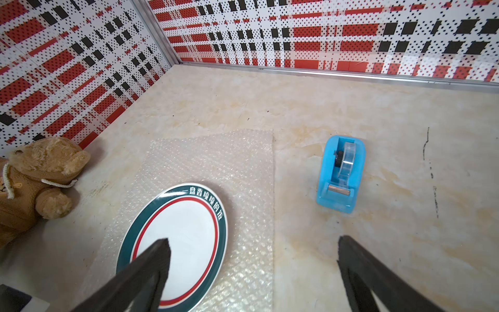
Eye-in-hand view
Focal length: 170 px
### Swiping the blue tape dispenser away from the gripper: left or right, from the camera's view?
[a] right [b] left
a

### Suppose someone pokes the blue tape dispenser so it slides right in the picture; does it go toward the centre or away from the centre of the frame?
[a] away from the centre [b] toward the centre
a

